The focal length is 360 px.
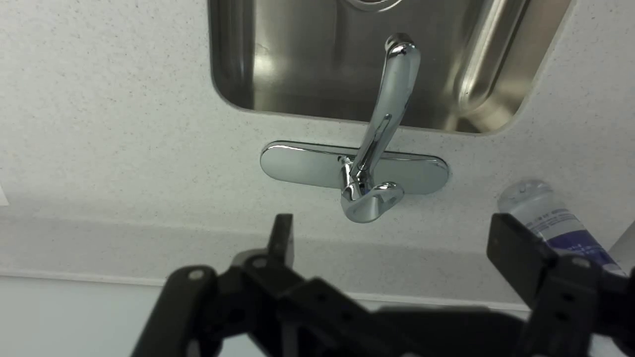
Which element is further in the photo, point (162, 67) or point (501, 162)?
point (501, 162)

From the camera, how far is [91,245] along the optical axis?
50.9 cm

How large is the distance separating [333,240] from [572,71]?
0.382 metres

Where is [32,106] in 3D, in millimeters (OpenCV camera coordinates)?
(-344, -87, 439)

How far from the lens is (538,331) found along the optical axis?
0.078m

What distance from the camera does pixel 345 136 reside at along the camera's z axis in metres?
0.470

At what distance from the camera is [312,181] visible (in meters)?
0.496

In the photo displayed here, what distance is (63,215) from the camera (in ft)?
1.767

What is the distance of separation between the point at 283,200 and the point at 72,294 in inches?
11.48

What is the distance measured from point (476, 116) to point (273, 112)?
0.303 meters

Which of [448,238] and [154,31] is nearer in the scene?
[154,31]

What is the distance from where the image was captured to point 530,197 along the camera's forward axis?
50.5 centimetres

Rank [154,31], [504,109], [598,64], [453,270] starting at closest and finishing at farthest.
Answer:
[154,31] → [598,64] → [504,109] → [453,270]

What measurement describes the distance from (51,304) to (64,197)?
0.152 m

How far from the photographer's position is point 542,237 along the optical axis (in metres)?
0.467

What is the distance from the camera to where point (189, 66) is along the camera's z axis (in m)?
0.413

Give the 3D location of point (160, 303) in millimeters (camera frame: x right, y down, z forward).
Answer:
(-42, 33, 96)

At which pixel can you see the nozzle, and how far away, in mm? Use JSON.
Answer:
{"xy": [394, 91], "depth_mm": 283}
